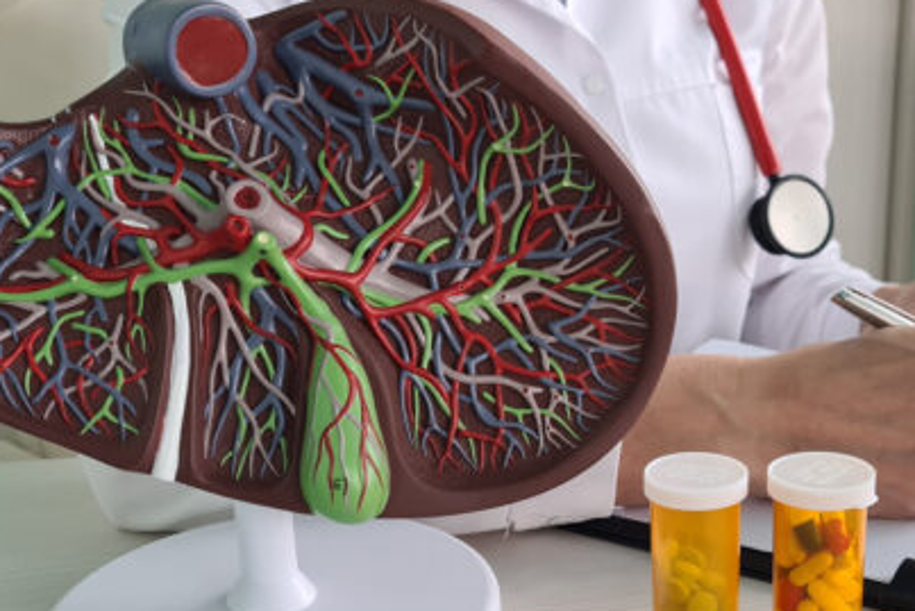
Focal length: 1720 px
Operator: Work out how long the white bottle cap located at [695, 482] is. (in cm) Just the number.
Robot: 2.9
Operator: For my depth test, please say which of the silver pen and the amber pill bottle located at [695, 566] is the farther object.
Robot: silver pen
